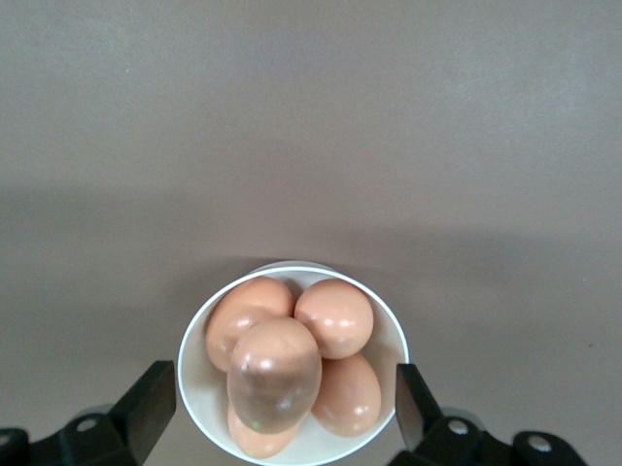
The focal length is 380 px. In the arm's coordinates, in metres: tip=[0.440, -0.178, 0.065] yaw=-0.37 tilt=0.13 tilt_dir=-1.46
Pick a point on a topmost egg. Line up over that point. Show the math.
Topmost egg: at (274, 374)
Going straight down, the gripper lands at: (288, 371)
Error right in the image ≈ -0.005 m
Error up in the image ≈ 0.000 m
Image right, in the arm's axes = (cos(yaw), sin(yaw)) = (cos(-0.37), sin(-0.37)) = (0.932, -0.362)
Image up, in the arm's axes = (-sin(yaw), cos(yaw)) = (0.362, 0.932)
Move = error right · image right + error up · image up = -0.005 · (0.932, -0.362) + 0.000 · (0.362, 0.932) = (-0.005, 0.002) m
Target = tip + move = (0.440, -0.178) + (-0.005, 0.002) = (0.435, -0.176) m
Distance to move = √((-0.005)² + 0.002²) = 0.005 m
Lined up before moving (within 0.02 m)? 0.005 < 0.02, so yes
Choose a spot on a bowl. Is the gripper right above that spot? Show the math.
Bowl: at (199, 388)
Going straight down, the gripper lands at: (288, 371)
Error right in the image ≈ -0.049 m
Error up in the image ≈ -0.033 m
Image right, in the arm's axes = (cos(yaw), sin(yaw)) = (cos(-0.37), sin(-0.37)) = (0.932, -0.362)
Image up, in the arm's axes = (-sin(yaw), cos(yaw)) = (0.362, 0.932)
Move = error right · image right + error up · image up = -0.049 · (0.932, -0.362) + (-0.033) · (0.362, 0.932) = (-0.058, -0.013) m
Target = tip + move = (0.440, -0.178) + (-0.058, -0.013) = (0.382, -0.191) m
Distance to move = √((-0.058)² + (-0.013)²) = 0.059 m
Lined up (within 0.02 m)? 0.059 ≥ 0.02, so no
